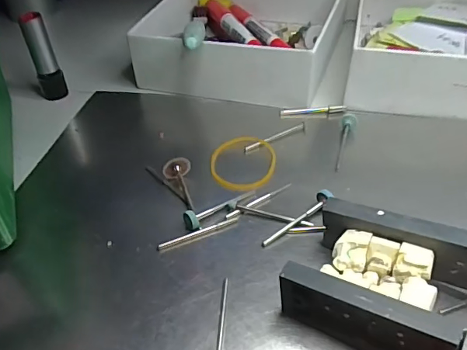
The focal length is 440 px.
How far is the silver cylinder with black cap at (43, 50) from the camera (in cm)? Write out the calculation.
Edges: (29, 12), (58, 100)
Real span ~ 6.7 cm
Apparent span = sqrt((58 - 29)**2 + (100 - 12)**2) = 93 px
Depth = focal length * real span / apparent span = 440 * 6.7 / 93 = 31.7 cm
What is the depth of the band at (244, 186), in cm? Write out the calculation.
Edges: (209, 164), (276, 164)
Real span ~ 3.9 cm
Apparent span = 276 - 209 = 67 px
Depth = focal length * real span / apparent span = 440 * 3.9 / 67 = 25.6 cm
